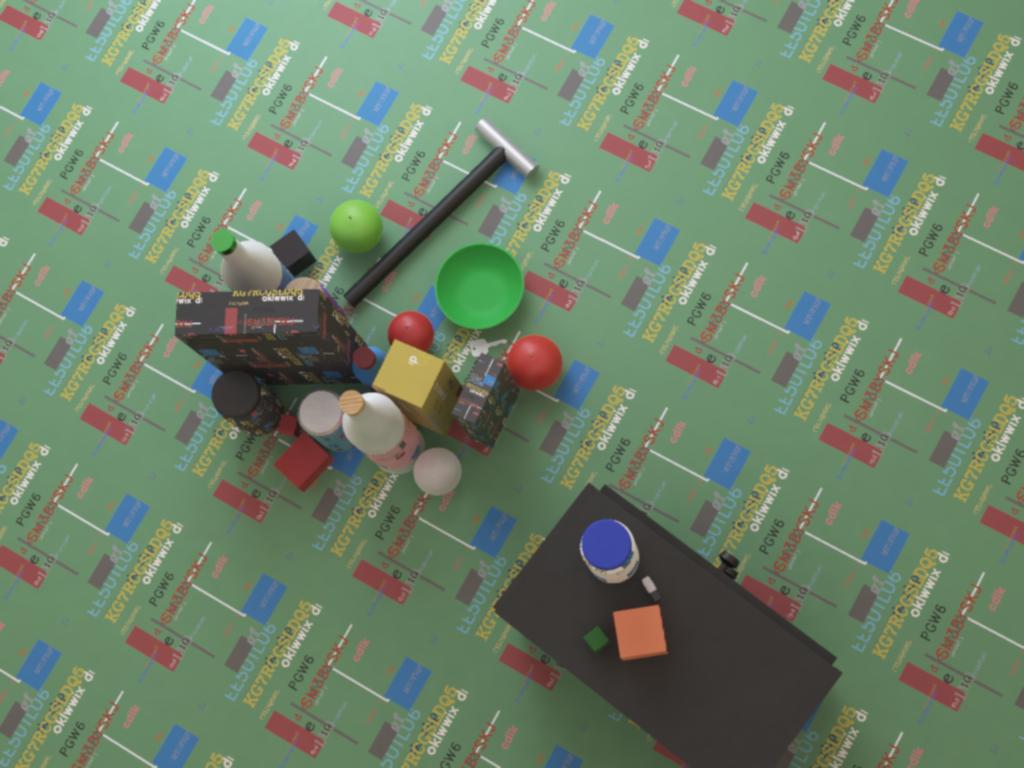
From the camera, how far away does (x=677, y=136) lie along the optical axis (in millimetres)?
2268

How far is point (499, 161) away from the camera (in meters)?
2.272

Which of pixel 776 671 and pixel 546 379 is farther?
pixel 546 379

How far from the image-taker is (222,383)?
2136 mm

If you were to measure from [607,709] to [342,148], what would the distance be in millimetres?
913

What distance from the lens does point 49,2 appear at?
96.58 inches

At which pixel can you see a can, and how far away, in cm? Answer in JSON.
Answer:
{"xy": [324, 419], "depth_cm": 210.9}

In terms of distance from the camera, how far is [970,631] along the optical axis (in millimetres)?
2055

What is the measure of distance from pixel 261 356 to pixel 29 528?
46.9cm

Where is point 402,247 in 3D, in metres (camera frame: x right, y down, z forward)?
(-0.159, -0.199, 2.255)

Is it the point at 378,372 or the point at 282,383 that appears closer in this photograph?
the point at 378,372

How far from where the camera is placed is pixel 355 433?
200.3 centimetres

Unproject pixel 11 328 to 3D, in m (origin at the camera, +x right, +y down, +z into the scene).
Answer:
(-0.753, -0.083, 2.332)

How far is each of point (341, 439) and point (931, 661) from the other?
85.1cm

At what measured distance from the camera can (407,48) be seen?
92.73 inches

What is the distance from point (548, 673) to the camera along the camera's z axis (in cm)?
211.3

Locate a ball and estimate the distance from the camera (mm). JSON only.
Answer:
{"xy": [437, 471], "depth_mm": 2130}

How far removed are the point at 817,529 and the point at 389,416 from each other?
1.983 ft

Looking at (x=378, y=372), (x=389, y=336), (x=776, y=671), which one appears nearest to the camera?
(x=776, y=671)
